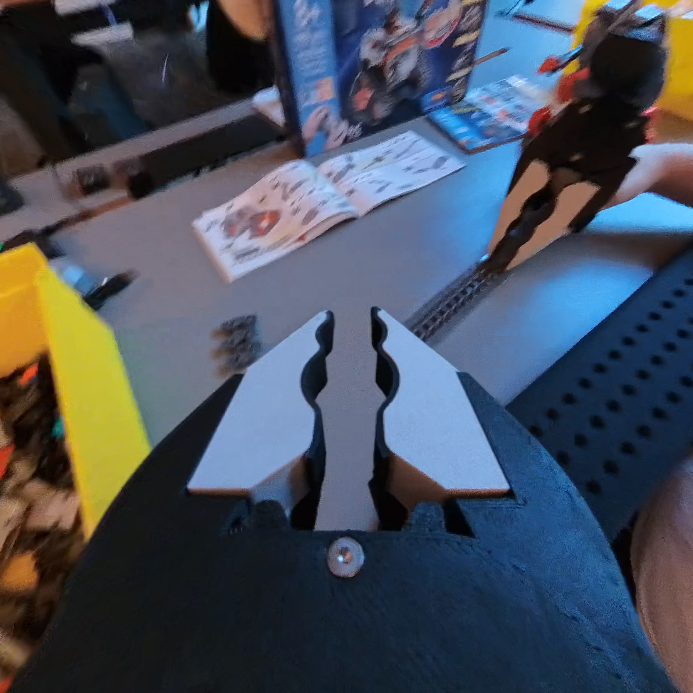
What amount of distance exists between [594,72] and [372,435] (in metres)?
0.318

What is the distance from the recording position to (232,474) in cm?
6.8

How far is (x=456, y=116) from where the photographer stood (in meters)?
0.497

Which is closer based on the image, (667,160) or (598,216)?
(667,160)

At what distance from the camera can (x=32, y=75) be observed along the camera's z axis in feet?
3.604

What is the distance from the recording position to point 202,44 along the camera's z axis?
8.792 feet

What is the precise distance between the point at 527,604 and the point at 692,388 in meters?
0.313

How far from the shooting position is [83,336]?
0.248 meters

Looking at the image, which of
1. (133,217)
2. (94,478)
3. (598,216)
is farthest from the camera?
(133,217)

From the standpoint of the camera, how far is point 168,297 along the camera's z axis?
1.132 ft

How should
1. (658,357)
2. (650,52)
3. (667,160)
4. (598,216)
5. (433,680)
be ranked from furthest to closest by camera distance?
(598,216), (667,160), (658,357), (650,52), (433,680)

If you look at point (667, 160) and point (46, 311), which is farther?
point (667, 160)

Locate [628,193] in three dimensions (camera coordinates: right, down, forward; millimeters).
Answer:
(290, -158, 309)

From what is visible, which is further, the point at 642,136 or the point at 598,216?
the point at 598,216

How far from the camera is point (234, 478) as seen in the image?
0.067m

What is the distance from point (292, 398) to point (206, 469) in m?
0.027

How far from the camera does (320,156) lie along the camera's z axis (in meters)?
0.469

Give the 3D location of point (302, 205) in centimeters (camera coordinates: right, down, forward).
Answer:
(-5.4, -17.5, 38.1)

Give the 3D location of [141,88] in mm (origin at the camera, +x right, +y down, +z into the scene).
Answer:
(-1537, -1938, 2321)

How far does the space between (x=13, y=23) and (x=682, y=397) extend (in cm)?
187.7

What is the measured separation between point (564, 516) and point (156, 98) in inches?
124.60

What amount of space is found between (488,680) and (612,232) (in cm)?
46.7

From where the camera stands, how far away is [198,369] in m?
0.298
